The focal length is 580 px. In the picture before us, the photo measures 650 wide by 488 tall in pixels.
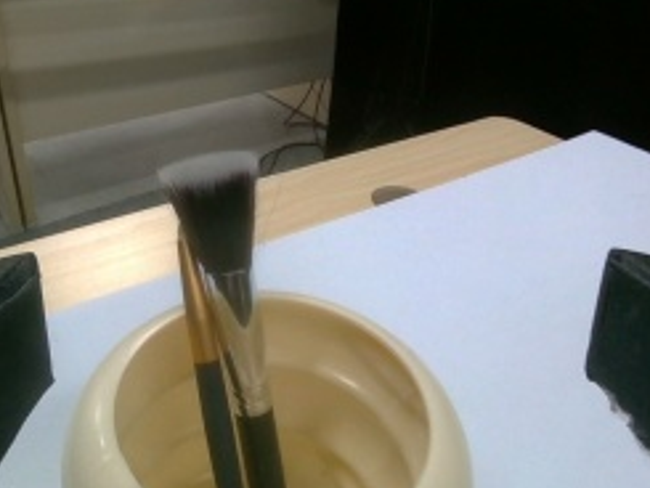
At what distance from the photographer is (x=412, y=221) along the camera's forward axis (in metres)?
0.41

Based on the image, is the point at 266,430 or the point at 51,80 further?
the point at 51,80

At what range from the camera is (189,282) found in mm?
160

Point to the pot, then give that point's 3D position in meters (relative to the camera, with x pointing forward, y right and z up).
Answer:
[449,462], at (0.138, 0.028, -0.051)

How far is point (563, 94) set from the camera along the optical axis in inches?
45.29

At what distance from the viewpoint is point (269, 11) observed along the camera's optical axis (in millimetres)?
1616

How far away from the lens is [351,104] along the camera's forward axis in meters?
1.43

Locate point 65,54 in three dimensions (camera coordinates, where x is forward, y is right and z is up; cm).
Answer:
(125.9, -59.9, 43.8)

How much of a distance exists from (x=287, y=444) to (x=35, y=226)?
55.90 inches

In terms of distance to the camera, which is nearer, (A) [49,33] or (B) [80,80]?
(A) [49,33]

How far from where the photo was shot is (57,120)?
1.32m

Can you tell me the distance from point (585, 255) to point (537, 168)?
129 mm

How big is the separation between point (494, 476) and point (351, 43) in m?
1.22

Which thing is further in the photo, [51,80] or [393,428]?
[51,80]

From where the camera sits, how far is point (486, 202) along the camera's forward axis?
1.480ft

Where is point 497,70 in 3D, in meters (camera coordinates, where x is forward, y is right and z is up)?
(1.268, 0.362, 0.371)

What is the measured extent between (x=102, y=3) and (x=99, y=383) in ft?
4.44

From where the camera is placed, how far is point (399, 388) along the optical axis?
6.40 inches
